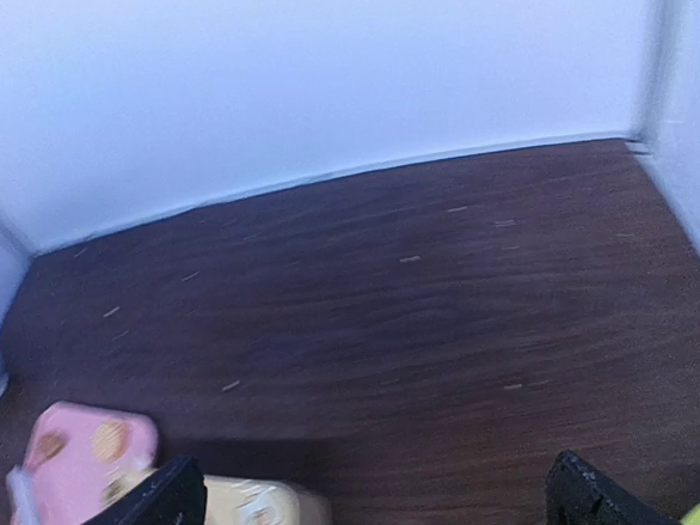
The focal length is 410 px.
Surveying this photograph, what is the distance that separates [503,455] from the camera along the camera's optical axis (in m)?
0.276

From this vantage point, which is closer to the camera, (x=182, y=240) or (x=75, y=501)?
(x=75, y=501)

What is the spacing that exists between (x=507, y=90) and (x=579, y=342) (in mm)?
326

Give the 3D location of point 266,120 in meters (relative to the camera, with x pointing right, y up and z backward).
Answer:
(-0.113, 0.192, -0.520)

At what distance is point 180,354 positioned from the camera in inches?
16.71

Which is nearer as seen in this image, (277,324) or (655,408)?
(655,408)

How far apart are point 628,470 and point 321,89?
520 mm

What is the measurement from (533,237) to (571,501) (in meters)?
0.360

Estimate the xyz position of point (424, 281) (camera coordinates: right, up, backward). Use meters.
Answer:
(0.074, -0.019, -0.399)

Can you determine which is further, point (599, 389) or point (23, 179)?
point (23, 179)

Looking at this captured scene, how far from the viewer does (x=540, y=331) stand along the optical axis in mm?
330

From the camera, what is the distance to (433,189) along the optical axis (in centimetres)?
47.9

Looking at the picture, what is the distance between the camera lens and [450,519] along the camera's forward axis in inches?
10.09

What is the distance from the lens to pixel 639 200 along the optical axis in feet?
1.255

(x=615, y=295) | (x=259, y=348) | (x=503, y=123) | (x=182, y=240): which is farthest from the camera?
(x=182, y=240)

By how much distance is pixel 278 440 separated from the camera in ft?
1.097

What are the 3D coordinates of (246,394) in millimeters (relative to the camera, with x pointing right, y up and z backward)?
(-101, -127, -373)

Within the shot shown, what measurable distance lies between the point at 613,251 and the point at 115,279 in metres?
0.659

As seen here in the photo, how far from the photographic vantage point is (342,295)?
1.363 ft

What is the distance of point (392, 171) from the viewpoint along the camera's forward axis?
1.705 ft

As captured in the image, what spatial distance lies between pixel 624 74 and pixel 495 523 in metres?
0.536

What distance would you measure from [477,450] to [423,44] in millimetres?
428

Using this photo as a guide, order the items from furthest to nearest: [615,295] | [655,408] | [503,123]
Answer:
1. [503,123]
2. [615,295]
3. [655,408]
